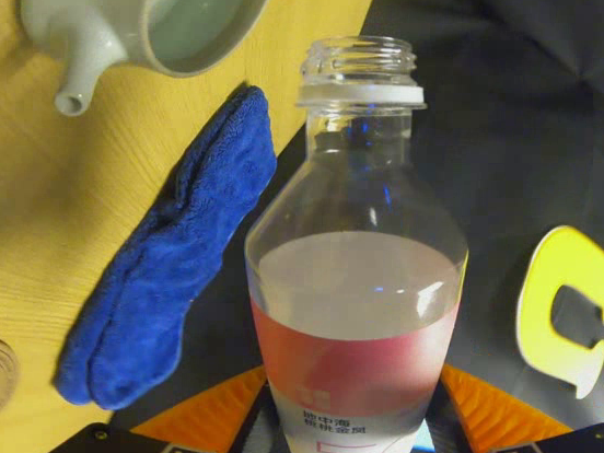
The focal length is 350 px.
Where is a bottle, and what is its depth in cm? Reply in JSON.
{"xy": [355, 241], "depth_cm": 7.5}
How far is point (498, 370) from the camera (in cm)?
51.1
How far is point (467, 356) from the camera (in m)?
0.513
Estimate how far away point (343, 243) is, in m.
0.075
